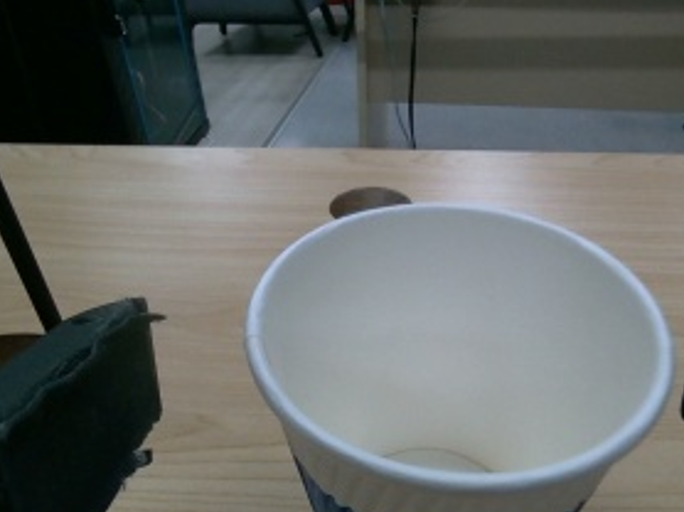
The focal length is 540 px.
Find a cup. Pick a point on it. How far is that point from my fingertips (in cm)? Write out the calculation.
Where the fingertips would meet: pixel (417, 326), depth ≈ 11.2 cm
Cup: pixel (458, 338), depth ≈ 14.7 cm
Forward = object depth - fingertip depth = 14.7 - 11.2 = 3.5 cm
Right of the fingertips ≈ 1.4 cm
Down from the fingertips ≈ 0.6 cm
Total distance = √(forward² + right² + down²) = √(3.5² + 1.4² + 0.6²) = 3.8 cm
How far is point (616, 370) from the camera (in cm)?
10.3
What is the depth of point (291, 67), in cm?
292.2
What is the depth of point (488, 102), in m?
1.396
